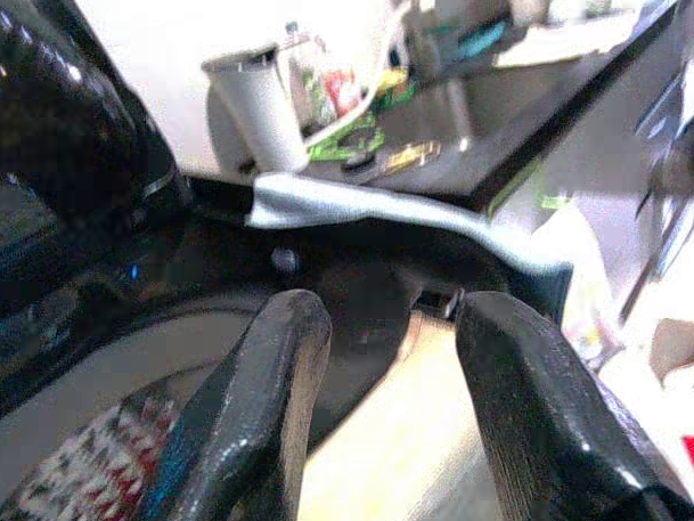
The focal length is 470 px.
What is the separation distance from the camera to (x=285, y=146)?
98.1 cm

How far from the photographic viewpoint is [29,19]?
417mm

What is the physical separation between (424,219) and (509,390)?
0.25 meters

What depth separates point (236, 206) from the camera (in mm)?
511

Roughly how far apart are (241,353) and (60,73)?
487 millimetres

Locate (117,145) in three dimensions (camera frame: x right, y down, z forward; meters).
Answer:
(-0.249, -0.125, 0.500)

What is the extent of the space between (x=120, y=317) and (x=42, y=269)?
0.10 meters

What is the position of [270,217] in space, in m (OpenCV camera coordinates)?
(-0.075, -0.043, 0.455)

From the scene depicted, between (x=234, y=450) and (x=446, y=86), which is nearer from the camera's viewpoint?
(x=234, y=450)

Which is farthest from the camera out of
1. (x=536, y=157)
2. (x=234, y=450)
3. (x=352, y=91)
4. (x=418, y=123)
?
(x=352, y=91)

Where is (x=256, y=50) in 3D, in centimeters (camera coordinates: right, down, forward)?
(-18.1, -42.1, 92.1)

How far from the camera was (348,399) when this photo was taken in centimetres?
30.8

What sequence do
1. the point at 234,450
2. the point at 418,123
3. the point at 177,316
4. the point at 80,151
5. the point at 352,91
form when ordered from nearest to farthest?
the point at 234,450, the point at 80,151, the point at 177,316, the point at 418,123, the point at 352,91

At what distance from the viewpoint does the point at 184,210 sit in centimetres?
57.4

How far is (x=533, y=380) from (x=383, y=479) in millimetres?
188

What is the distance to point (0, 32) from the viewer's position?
401 millimetres

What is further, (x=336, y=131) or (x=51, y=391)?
(x=336, y=131)

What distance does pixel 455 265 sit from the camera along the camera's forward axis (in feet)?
1.05

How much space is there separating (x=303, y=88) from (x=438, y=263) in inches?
36.00

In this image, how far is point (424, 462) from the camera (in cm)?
23.2

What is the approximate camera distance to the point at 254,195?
0.47 meters

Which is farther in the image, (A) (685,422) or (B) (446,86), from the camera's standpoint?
(B) (446,86)

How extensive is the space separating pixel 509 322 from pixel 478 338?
0.040 ft
